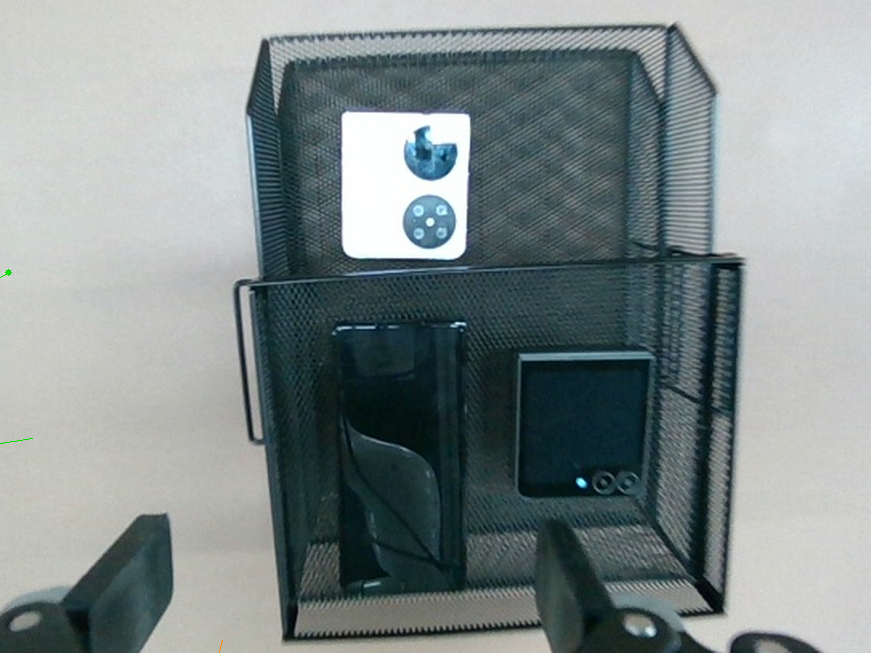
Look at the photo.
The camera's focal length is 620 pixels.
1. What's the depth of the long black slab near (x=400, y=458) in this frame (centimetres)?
34.1
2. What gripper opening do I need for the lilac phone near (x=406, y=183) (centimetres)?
7.4
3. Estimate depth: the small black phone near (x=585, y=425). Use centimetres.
33.5
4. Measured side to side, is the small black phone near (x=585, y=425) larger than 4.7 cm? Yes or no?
Yes
